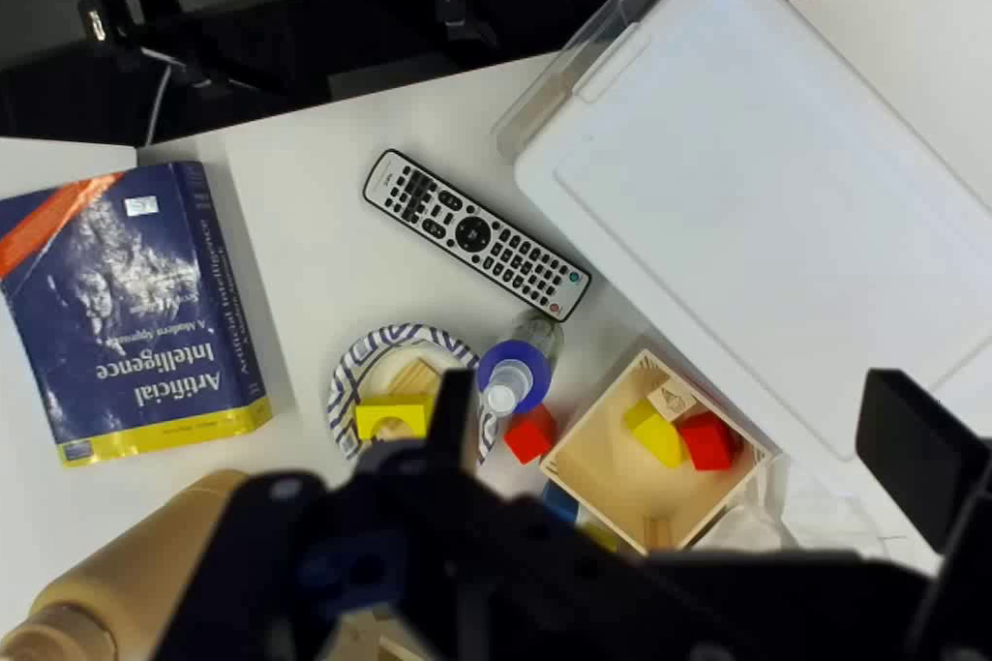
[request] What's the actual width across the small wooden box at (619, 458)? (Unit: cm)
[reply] 14.1 cm
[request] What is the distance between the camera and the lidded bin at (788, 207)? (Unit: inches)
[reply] 18.9 in
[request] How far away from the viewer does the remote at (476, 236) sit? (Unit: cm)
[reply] 60.3 cm
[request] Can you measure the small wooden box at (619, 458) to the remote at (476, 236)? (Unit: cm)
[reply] 23.8 cm
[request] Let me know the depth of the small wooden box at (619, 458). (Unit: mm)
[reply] 645 mm
